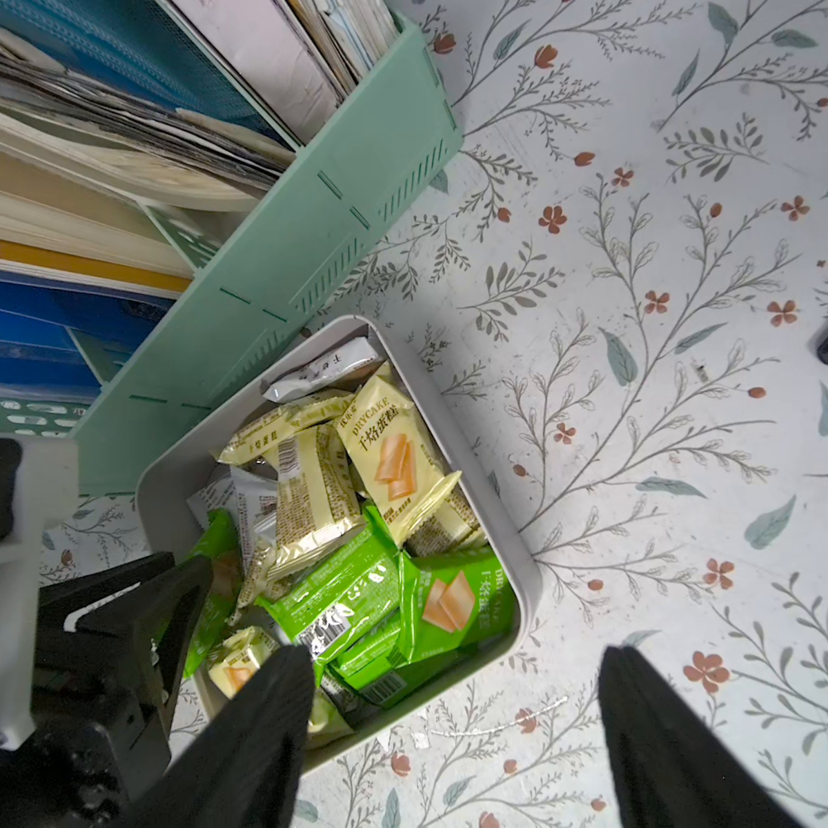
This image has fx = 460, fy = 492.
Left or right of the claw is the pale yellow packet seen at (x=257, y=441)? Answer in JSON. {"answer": "left"}
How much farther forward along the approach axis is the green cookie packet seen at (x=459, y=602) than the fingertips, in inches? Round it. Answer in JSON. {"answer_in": 4}
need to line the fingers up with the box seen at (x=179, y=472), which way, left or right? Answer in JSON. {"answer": "left"}
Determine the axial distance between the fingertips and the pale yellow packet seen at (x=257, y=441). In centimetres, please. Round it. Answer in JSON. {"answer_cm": 17}
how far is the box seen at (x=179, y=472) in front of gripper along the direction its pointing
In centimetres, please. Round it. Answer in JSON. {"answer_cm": 19}
